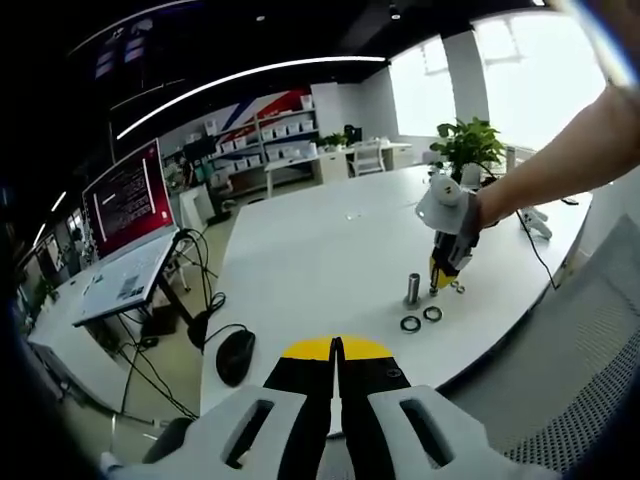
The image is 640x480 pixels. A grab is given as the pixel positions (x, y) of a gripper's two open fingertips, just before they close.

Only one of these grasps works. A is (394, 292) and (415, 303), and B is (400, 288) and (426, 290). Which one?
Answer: B

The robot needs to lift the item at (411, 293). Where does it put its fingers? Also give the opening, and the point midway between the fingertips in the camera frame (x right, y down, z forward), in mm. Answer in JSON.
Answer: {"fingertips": [[402, 288], [424, 290]], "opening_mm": 40, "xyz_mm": [140, 81, 346]}

